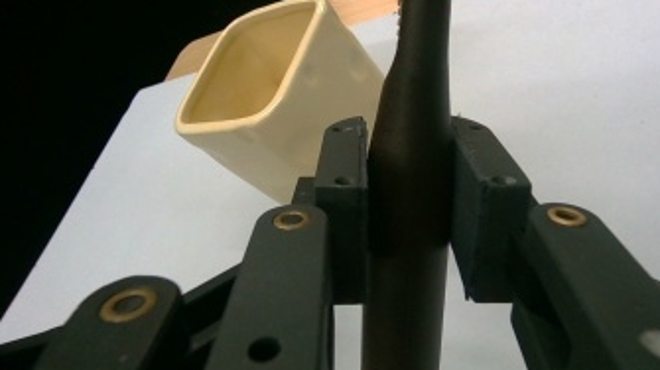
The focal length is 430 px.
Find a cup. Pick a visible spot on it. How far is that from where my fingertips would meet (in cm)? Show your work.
Where the fingertips would meet: at (407, 188), depth ~ 11.2 cm
Cup: at (288, 79), depth ~ 18.7 cm
Ahead = object depth - fingertip depth = 18.7 - 11.2 = 7.5 cm
Right of the fingertips ~ -4.6 cm
Down from the fingertips ~ -4.3 cm
Distance = sqrt(ahead**2 + right**2 + down**2) = sqrt(7.5**2 + (-4.6)**2 + (-4.3)**2) = 9.8 cm
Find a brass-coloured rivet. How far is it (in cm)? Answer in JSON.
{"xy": [138, 296], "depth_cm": 6.2}
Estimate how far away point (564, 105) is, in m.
0.241
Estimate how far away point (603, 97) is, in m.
0.231
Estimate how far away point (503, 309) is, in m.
0.201
